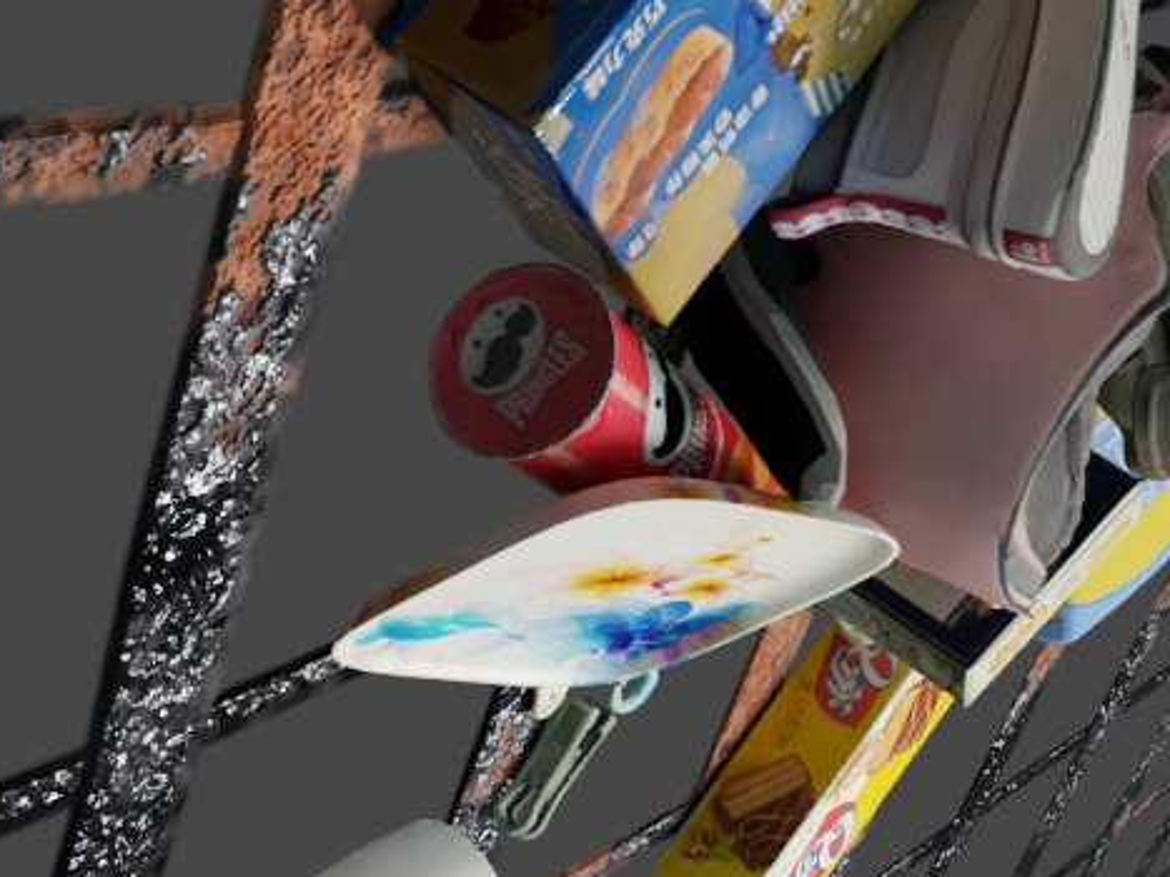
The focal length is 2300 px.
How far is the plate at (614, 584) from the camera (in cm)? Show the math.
Edge pixels: (334, 663), (855, 515)
Real size across the view: about 21.3 cm
Size in pixels = sqrt((855 - 334)^2 + (663 - 515)^2) = 542 px
Distance from the camera = focal length * real size / size in pixels = 2300 * 21.3 / 542 = 90.4 cm
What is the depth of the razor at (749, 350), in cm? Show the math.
Edge pixels: (747, 229), (823, 506)
Real size across the view: about 11.1 cm
Size in pixels = sqrt((823 - 747)^2 + (506 - 229)^2) = 287 px
Distance from the camera = focal length * real size / size in pixels = 2300 * 11.1 / 287 = 89.0 cm
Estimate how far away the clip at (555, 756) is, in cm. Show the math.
Edge pixels: (595, 698), (503, 836)
Real size across the view: about 8.0 cm
Size in pixels = sqrt((595 - 503)^2 + (836 - 698)^2) = 166 px
Distance from the camera = focal length * real size / size in pixels = 2300 * 8.0 / 166 = 110.8 cm
